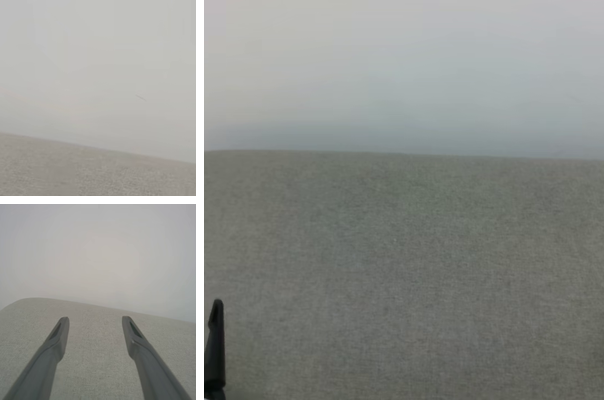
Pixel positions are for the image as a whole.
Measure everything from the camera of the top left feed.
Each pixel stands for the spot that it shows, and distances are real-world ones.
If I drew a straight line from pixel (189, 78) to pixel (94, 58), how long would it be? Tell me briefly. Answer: Just about 6.2 inches.
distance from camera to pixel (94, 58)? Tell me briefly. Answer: Maybe 22.5 inches.
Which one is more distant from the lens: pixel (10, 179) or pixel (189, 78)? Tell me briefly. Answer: That would be pixel (189, 78).
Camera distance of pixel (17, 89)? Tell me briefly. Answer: Depth: 24.0 inches.
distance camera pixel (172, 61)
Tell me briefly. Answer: The depth is 21.7 inches.
